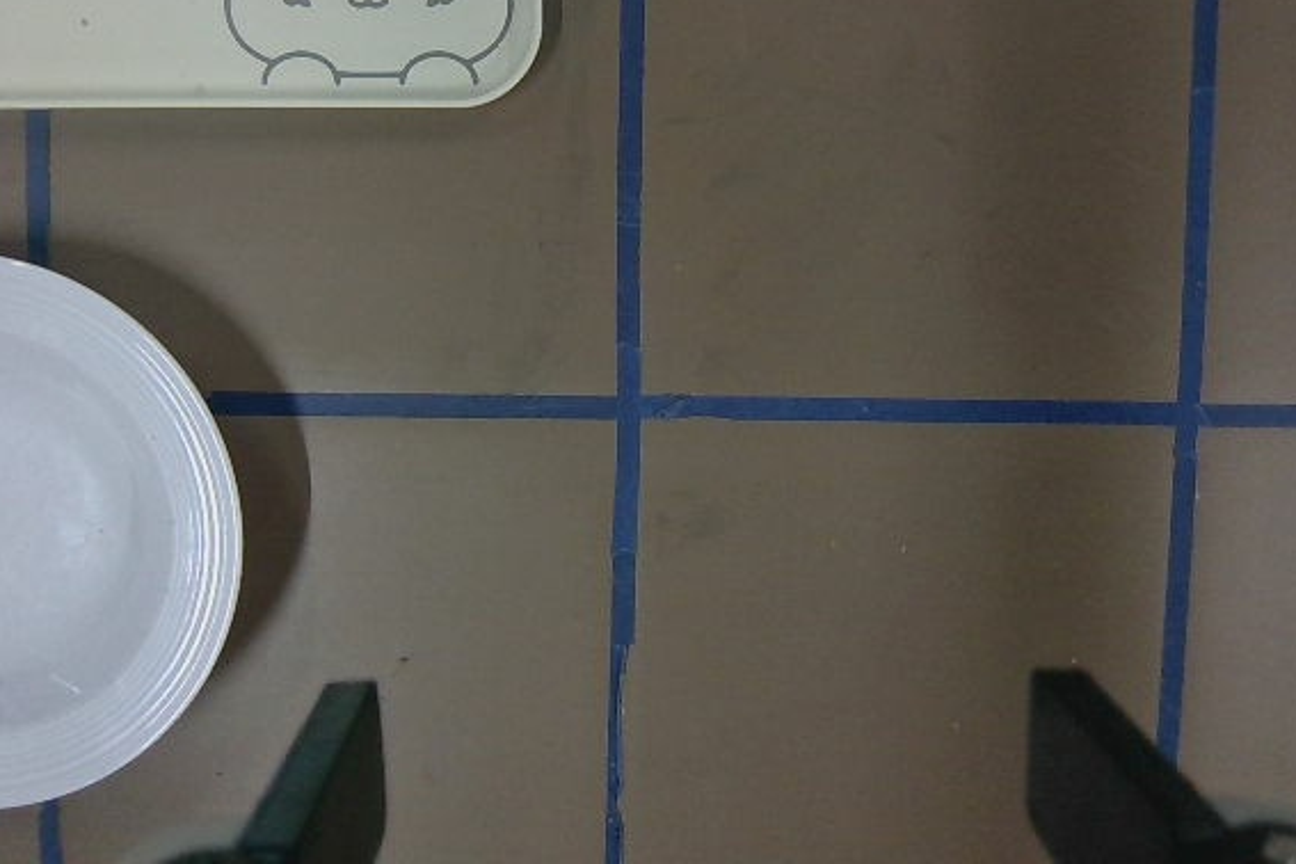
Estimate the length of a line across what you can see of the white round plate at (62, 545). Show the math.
True size: about 20.8 cm
Opposite edges: (62, 277), (62, 794)
Size in pixels = 794 - 277 = 517 px
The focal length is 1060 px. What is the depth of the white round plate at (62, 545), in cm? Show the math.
Distance = focal length * true size / size in pixels = 1060 * 20.8 / 517 = 42.6 cm
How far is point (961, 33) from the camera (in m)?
0.432
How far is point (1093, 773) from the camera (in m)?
0.127
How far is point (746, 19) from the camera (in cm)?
43.1
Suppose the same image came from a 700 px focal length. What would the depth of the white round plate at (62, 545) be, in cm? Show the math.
Distance = focal length * true size / size in pixels = 700 * 20.8 / 517 = 28.2 cm
